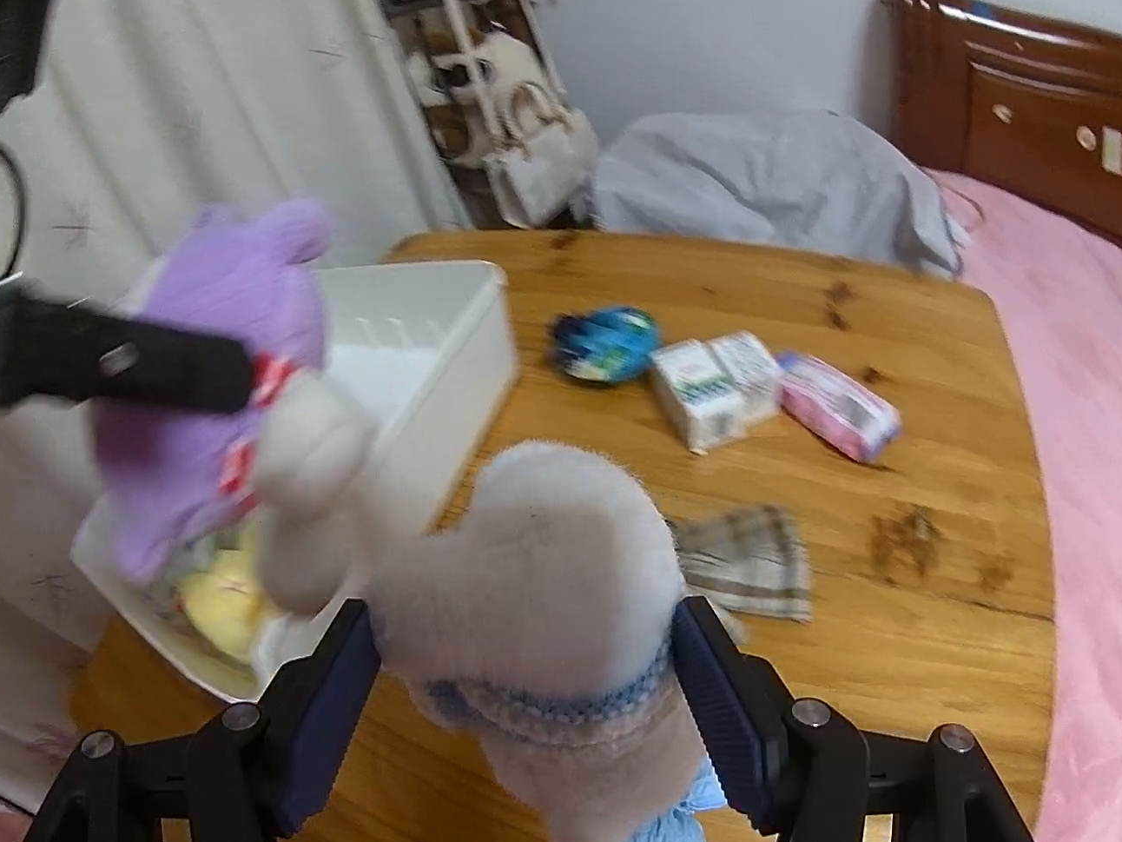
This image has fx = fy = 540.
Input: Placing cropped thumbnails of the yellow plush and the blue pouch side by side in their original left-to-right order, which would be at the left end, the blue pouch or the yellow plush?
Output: The yellow plush
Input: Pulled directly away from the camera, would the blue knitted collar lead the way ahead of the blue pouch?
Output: No
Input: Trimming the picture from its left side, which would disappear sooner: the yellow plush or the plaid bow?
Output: The yellow plush
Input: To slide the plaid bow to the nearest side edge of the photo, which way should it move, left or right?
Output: Right
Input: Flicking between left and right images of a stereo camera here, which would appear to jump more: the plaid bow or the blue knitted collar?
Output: The blue knitted collar
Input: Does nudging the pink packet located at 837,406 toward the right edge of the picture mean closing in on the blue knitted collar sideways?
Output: No
